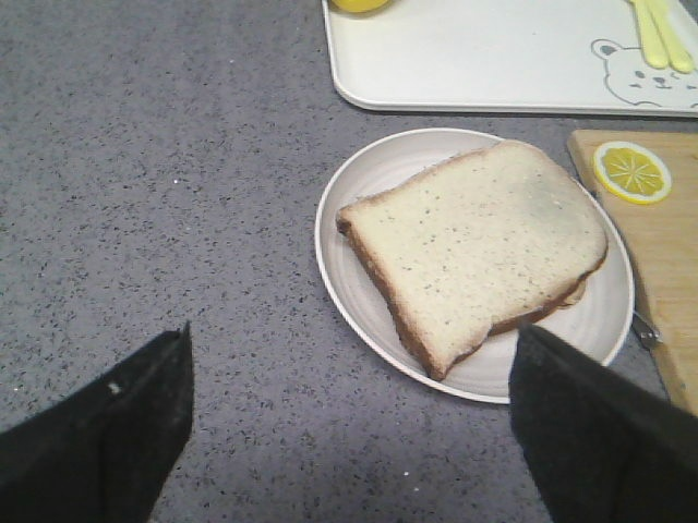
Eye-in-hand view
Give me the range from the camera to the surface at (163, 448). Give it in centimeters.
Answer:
Roughly 9.1 cm.
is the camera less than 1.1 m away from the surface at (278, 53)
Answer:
yes
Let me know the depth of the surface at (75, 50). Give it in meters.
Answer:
Around 0.425 m.
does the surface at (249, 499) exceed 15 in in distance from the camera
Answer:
no
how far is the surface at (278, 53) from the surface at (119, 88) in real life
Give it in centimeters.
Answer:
approx 13.0 cm
